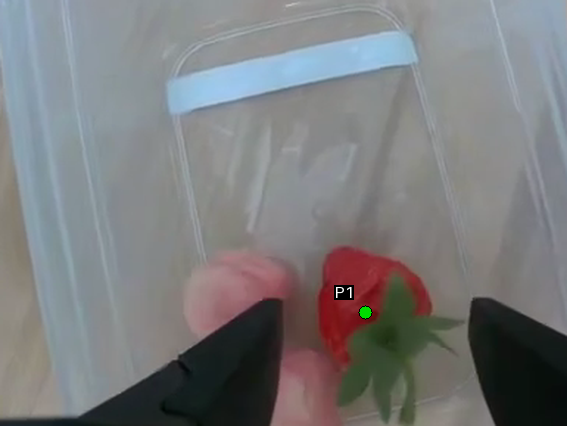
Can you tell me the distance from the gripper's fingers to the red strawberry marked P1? ~2.3 centimetres
